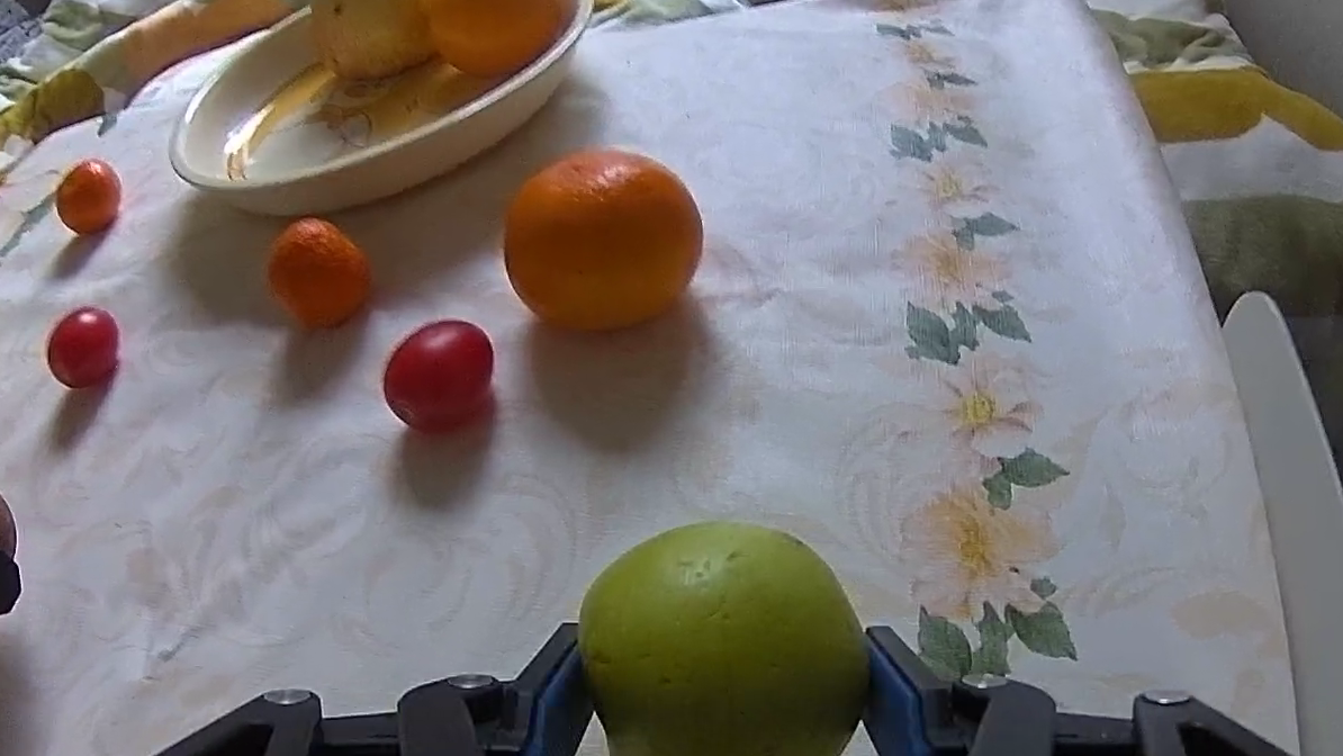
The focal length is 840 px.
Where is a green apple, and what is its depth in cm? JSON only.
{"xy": [723, 644], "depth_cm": 11.1}
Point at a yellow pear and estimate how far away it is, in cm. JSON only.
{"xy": [368, 24], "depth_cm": 31.9}
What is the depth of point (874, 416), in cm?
22.0
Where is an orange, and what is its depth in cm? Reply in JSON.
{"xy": [605, 232], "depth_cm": 21.8}
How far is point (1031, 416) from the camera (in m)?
0.215
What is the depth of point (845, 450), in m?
0.215
